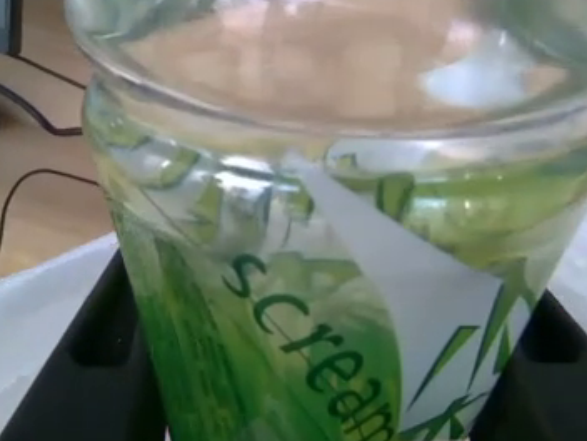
Estimate the distance from the camera to the point at <67, 221>. Use inches.

About 13.3 in.

in the picture how much farther away the point at <85, 187> is than the point at <135, 386>
Use inches.

About 12.2 in.

Looking at this photo, what's the depth of the point at <100, 435>? Use inches.

About 2.6 in.

Distance from the point at <100, 435> to the point at <135, 386>? Use inches.

About 0.3 in.

